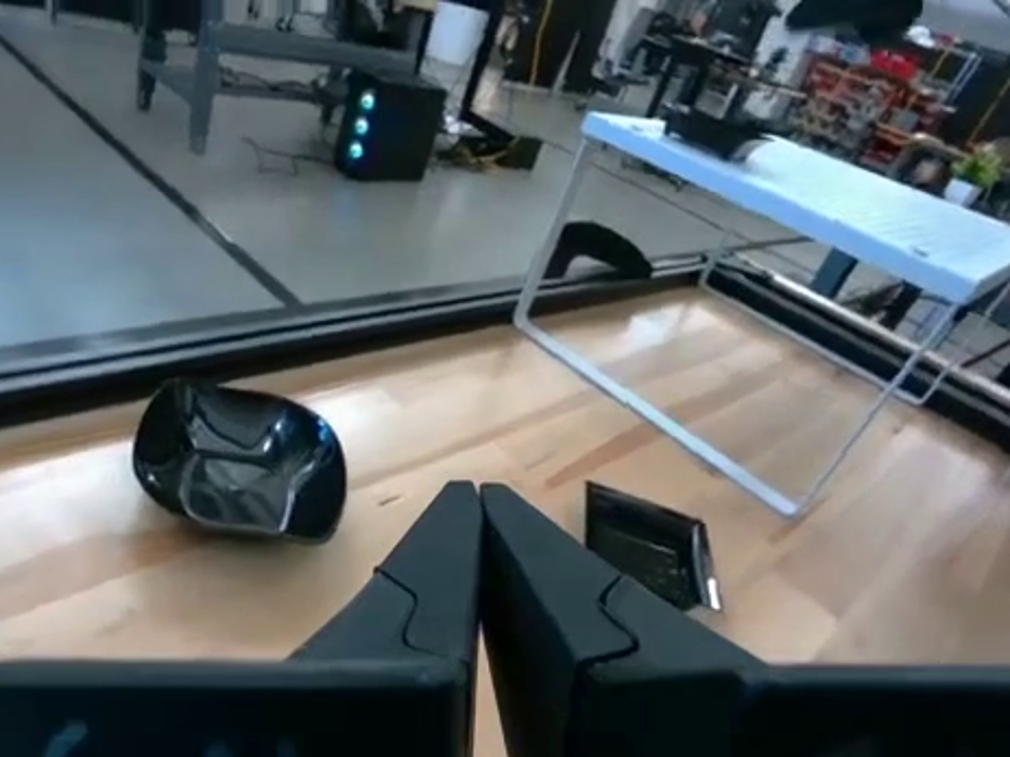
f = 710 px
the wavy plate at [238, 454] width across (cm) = 8.5
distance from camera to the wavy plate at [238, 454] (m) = 0.298
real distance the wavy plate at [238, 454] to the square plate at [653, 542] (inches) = 7.8
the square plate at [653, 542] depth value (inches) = 13.4
